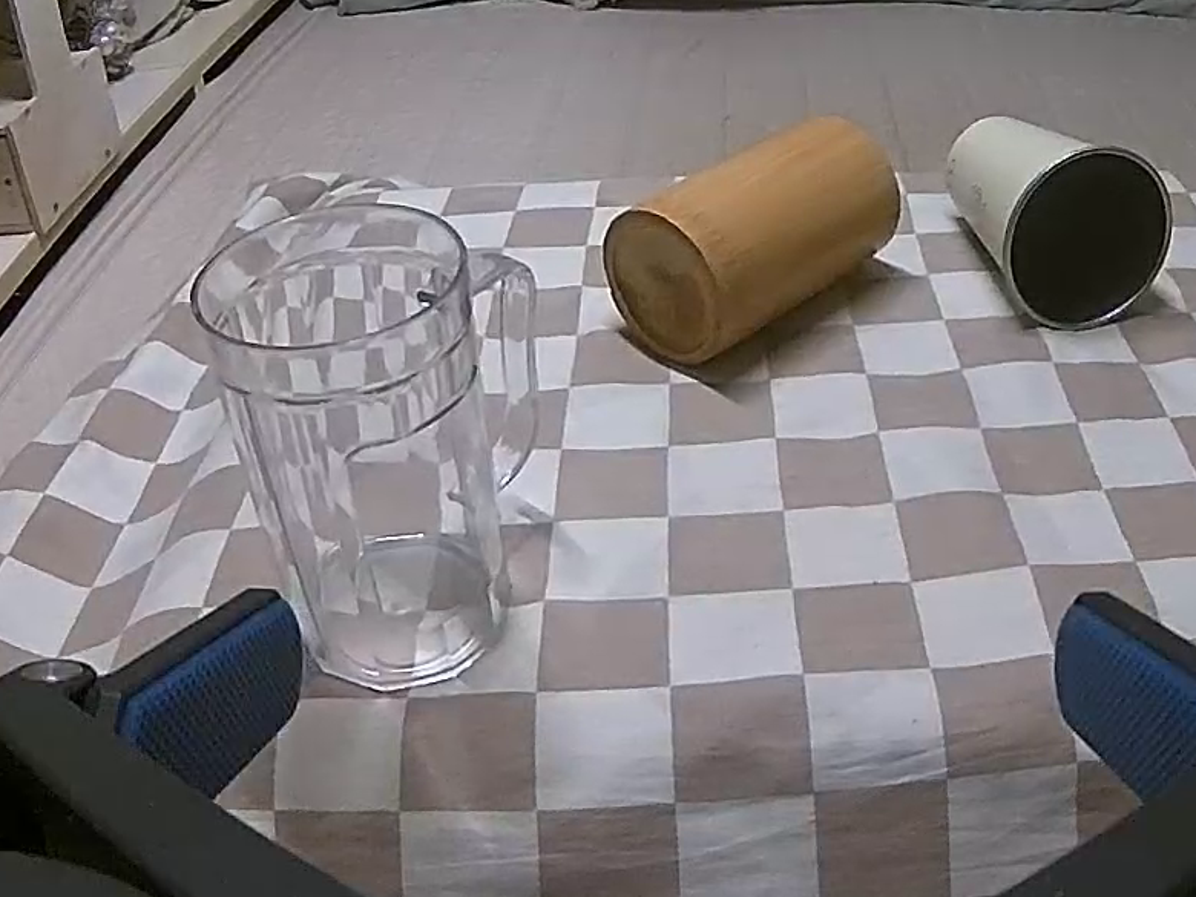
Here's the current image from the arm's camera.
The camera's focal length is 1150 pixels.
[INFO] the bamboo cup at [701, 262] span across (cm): 7
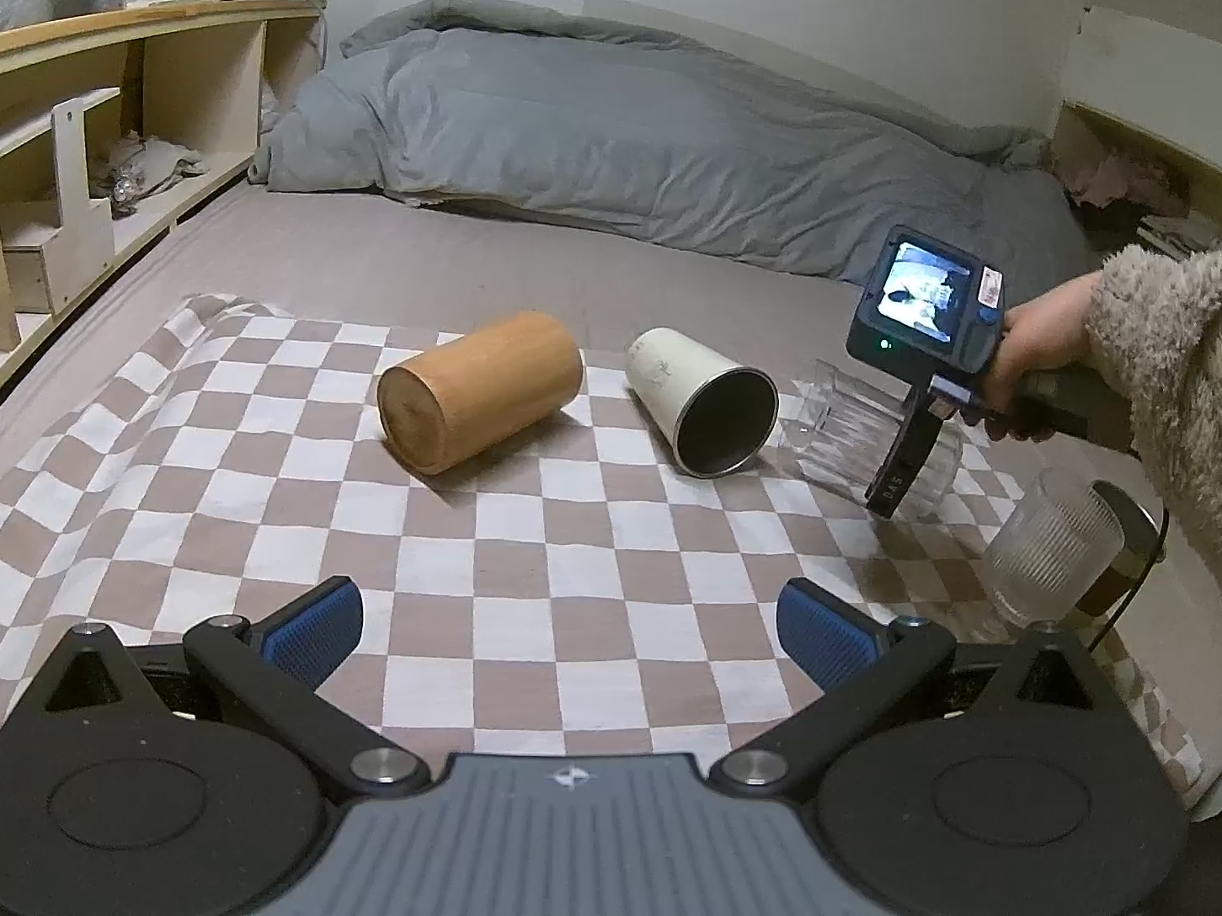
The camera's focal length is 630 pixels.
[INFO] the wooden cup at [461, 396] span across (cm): 7
